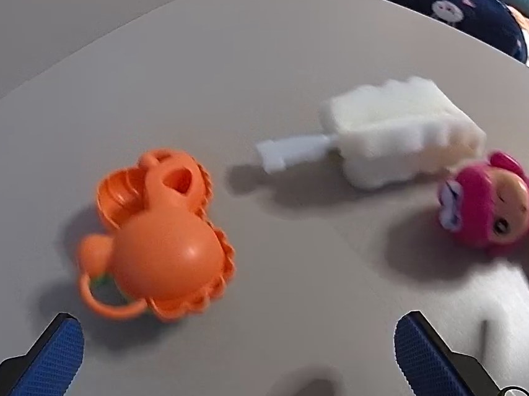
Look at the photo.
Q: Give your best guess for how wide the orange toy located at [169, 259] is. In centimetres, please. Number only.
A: 4.7
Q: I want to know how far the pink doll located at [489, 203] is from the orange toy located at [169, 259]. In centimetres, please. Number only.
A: 12.4
